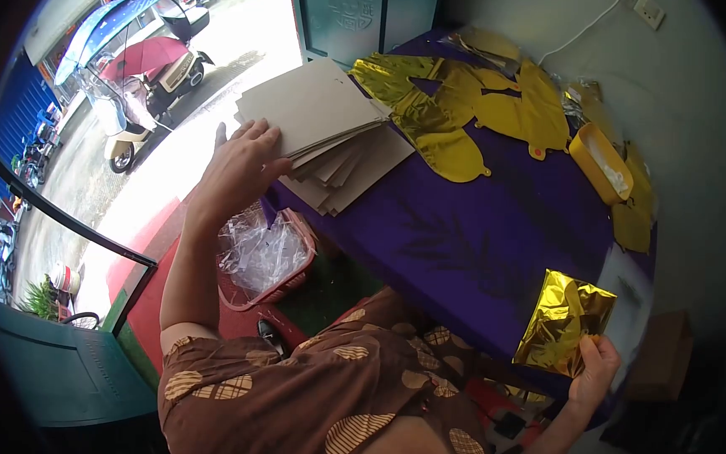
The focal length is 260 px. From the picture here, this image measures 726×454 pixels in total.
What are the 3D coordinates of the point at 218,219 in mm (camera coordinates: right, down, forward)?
(-152, -7, 239)

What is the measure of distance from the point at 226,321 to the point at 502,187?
1212 mm

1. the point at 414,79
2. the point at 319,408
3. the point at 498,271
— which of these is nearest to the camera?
the point at 319,408

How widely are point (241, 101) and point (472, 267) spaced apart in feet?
1.515

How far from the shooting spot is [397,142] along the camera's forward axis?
406mm

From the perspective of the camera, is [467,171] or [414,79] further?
[414,79]

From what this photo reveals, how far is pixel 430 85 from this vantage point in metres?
0.473

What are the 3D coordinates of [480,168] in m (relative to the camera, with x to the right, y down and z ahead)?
(0.200, -0.099, 0.398)

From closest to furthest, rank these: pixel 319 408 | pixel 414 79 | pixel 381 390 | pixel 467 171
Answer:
pixel 319 408
pixel 381 390
pixel 467 171
pixel 414 79

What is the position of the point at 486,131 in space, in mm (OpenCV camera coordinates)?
(238, -186, 434)

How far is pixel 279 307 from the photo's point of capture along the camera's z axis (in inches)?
43.85

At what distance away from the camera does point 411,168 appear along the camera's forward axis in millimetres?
405

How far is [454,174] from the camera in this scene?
393mm

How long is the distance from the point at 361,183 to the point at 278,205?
0.772 ft

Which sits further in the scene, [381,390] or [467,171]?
[467,171]

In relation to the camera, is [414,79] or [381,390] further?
[414,79]

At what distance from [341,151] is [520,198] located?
30.5cm

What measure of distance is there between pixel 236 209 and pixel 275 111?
22.1 cm

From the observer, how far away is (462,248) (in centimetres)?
35.7

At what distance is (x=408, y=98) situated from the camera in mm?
453

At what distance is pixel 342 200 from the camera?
0.371 meters

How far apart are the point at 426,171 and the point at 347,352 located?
29.5cm

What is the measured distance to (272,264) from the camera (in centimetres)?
96.5
